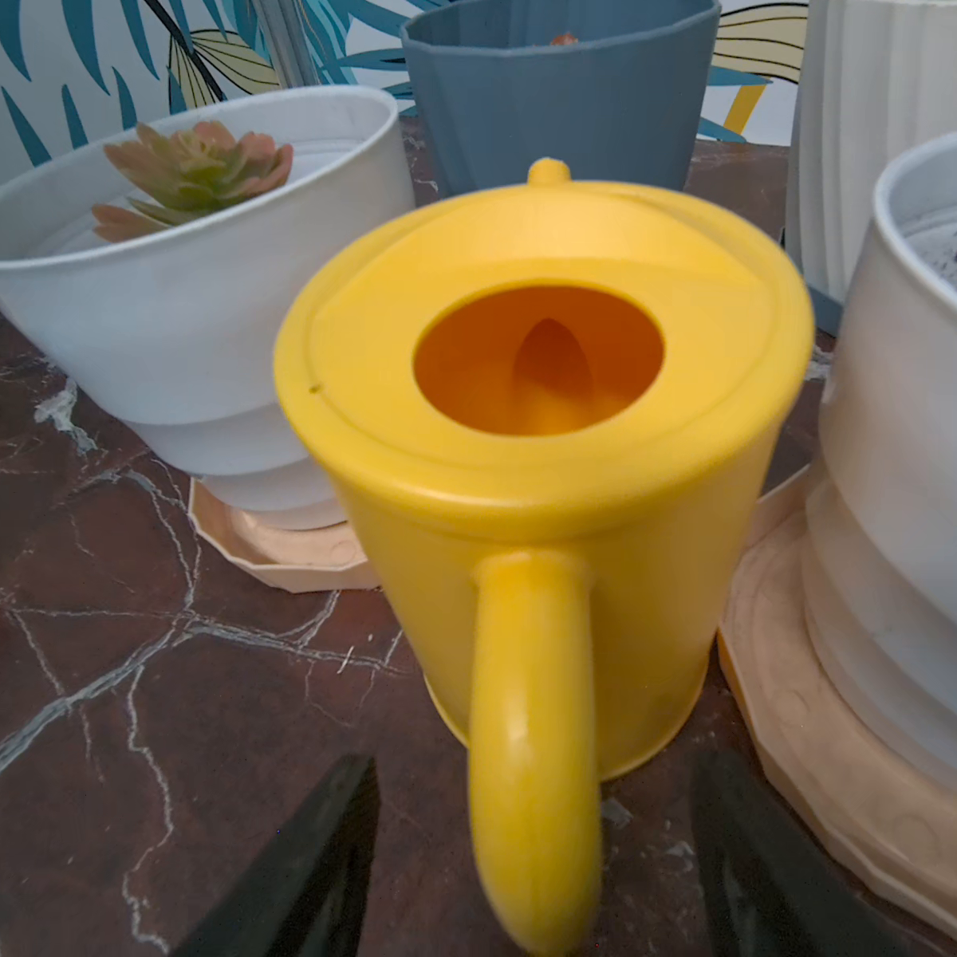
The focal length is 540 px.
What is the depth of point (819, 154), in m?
0.243
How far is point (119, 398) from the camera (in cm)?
16.3
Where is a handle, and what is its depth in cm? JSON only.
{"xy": [528, 745], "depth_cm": 6.0}
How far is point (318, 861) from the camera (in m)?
0.068
